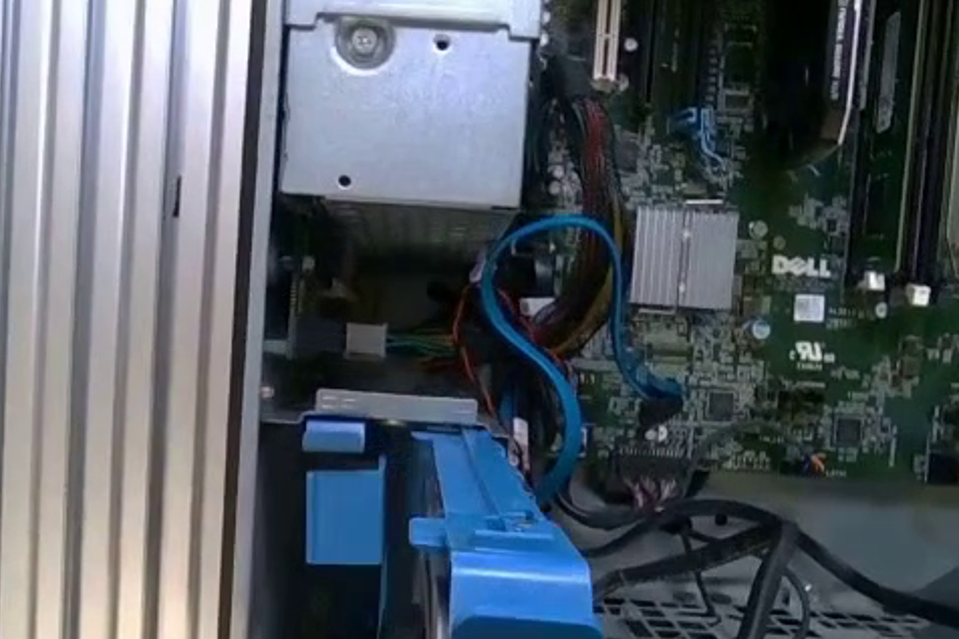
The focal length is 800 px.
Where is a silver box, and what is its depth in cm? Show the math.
Pixel: (418, 119)
Opposite edges: (289, 42), (530, 54)
Span in pixels = sqrt((530 - 289)^2 + (54 - 42)^2) = 241 px
True span: about 6.2 cm
Depth = focal length * true span / span in pixels = 800 * 6.2 / 241 = 20.6 cm
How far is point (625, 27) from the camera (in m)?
0.338
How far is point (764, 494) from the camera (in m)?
0.361
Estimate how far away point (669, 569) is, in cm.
35.5
